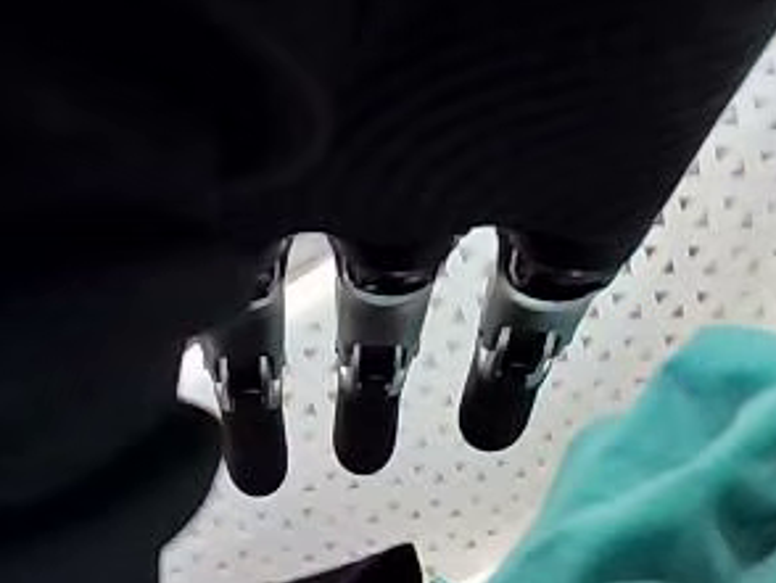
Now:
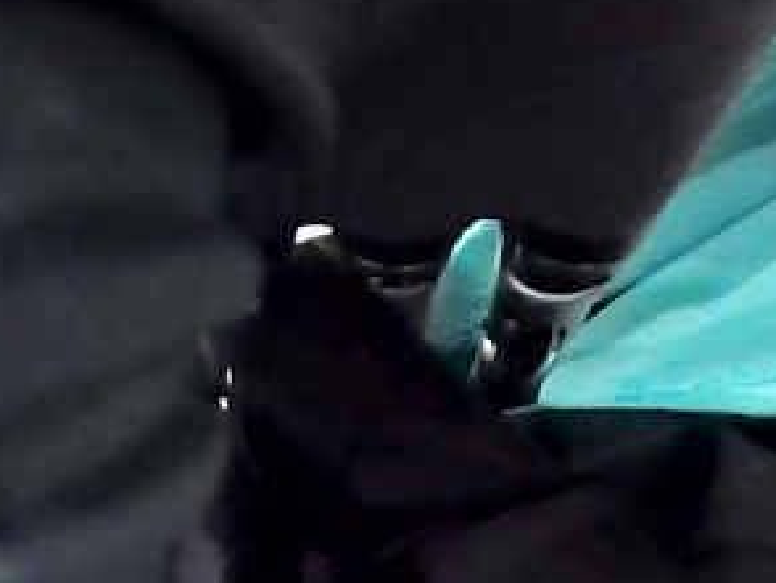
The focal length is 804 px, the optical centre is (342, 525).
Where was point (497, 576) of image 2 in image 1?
out of view
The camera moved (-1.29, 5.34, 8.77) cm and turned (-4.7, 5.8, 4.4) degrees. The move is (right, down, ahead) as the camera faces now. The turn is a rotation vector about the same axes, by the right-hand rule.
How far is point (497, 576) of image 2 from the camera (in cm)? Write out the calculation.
In image 1: out of view, so can't triangulate
Depth ≈ 13.3 cm
